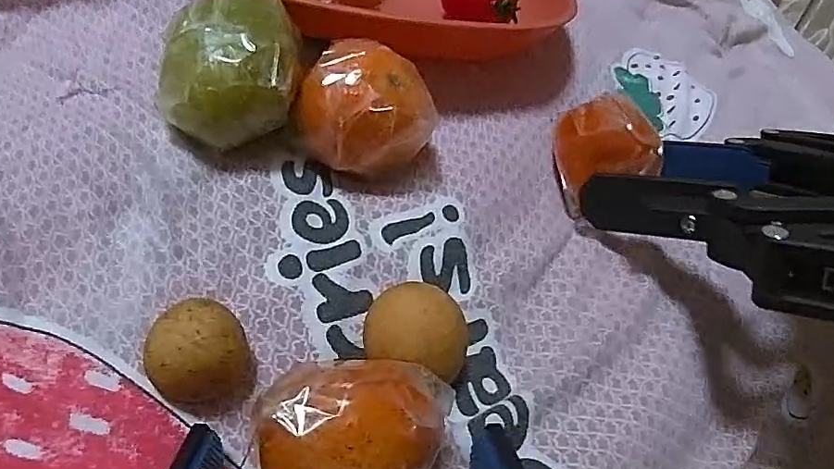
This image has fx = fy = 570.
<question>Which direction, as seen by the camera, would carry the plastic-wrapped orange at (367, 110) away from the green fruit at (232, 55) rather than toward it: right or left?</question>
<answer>Right.</answer>
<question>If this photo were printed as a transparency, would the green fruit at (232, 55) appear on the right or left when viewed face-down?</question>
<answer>Right.</answer>
